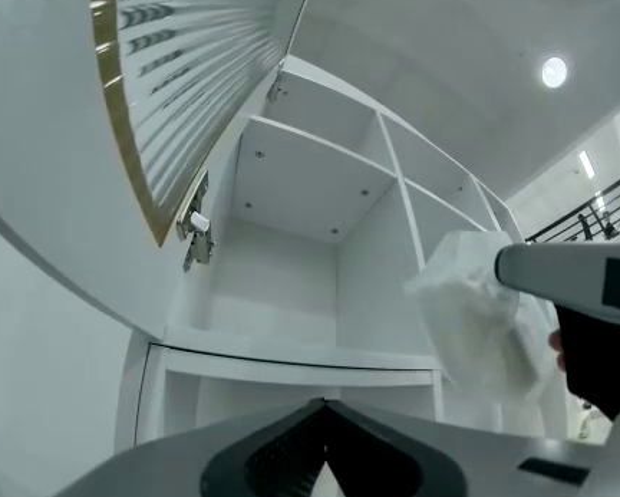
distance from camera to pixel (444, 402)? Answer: About 43.1 cm.
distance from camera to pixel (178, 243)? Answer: About 14.9 cm.
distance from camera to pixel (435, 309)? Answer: About 11.7 cm.
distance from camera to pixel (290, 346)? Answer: About 16.0 cm.
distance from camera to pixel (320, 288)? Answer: About 48.5 cm.
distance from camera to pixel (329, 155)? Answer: About 36.1 cm.
